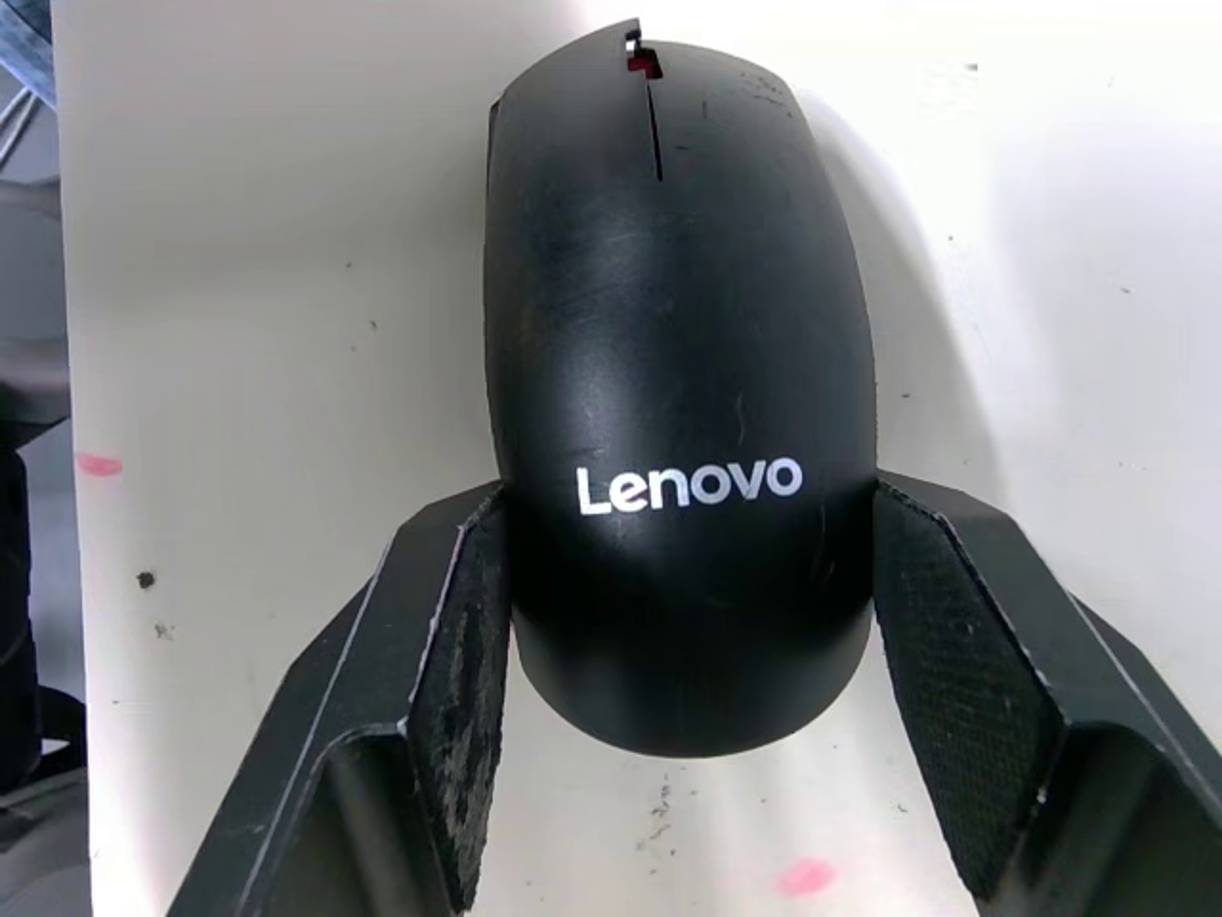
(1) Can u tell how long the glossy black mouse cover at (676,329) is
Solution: Best guess, 9.7 cm.
